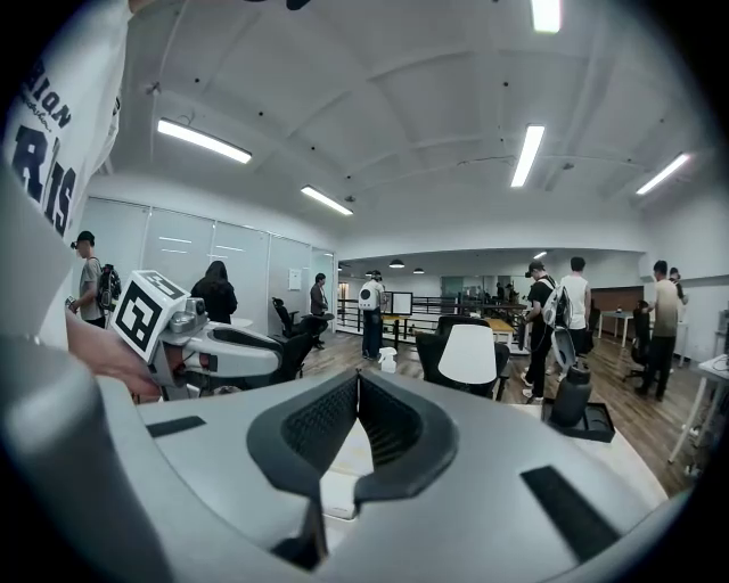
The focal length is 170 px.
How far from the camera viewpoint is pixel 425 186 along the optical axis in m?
3.319

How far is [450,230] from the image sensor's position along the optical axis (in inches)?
125.44

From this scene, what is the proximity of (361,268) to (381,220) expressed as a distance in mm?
1585

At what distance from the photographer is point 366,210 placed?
4310mm

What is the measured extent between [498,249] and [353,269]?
3.757 metres

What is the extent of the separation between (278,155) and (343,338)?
13.808ft

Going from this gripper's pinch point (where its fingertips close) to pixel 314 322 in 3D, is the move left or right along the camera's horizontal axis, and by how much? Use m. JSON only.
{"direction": "left", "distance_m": 0.344}

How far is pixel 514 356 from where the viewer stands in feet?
8.144

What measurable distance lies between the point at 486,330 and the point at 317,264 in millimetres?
4161

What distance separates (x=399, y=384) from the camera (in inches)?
3.31

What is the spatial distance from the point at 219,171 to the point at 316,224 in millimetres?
2481

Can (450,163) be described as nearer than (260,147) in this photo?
No

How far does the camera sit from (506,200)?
257.3 cm

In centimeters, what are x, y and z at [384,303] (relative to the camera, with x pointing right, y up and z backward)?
(40.0, -29.6, -309.6)

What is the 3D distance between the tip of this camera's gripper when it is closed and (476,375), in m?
0.573

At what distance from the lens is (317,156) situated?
8.660 ft

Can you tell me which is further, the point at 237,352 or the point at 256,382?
the point at 256,382

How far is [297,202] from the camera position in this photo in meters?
3.683

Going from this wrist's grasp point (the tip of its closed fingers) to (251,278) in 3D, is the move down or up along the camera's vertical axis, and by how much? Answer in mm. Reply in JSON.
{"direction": "up", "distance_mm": 214}

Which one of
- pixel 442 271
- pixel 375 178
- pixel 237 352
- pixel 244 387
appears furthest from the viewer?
pixel 442 271

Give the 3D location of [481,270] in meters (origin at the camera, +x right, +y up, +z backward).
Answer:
(3.145, 0.444, -4.027)

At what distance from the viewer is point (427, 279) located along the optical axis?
185.49 inches

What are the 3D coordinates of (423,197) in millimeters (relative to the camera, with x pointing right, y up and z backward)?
(1367, 2019, -3507)

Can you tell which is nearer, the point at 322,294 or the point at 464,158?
the point at 464,158

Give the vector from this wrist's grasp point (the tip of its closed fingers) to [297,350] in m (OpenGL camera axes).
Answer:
(-0.477, -0.421, -1.102)

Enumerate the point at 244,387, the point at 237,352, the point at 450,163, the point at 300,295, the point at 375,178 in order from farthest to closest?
the point at 300,295 > the point at 375,178 > the point at 450,163 > the point at 244,387 > the point at 237,352

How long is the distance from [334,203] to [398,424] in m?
3.232
